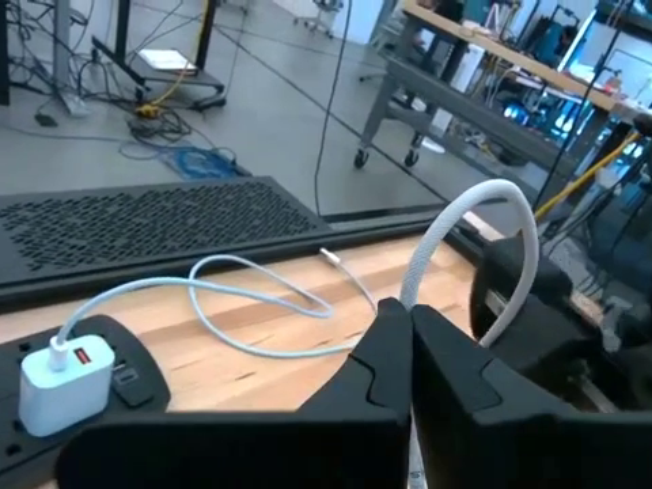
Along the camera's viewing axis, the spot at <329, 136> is 325.1 centimeters out.
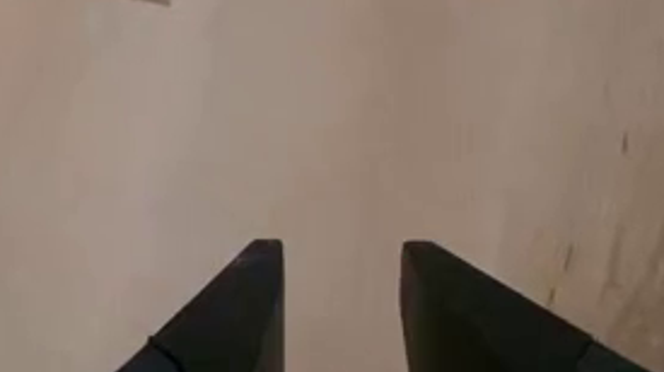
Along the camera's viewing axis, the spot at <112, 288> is 17.3 centimeters out.
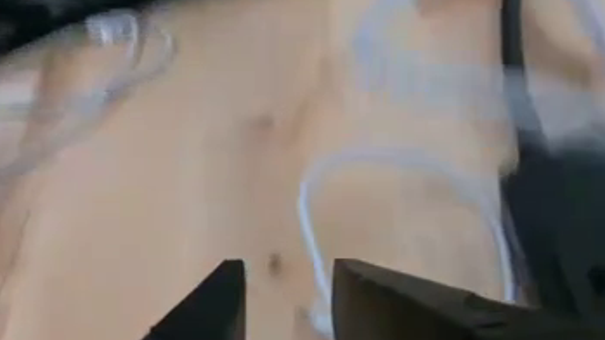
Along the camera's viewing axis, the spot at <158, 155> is 30.1 centimeters out.
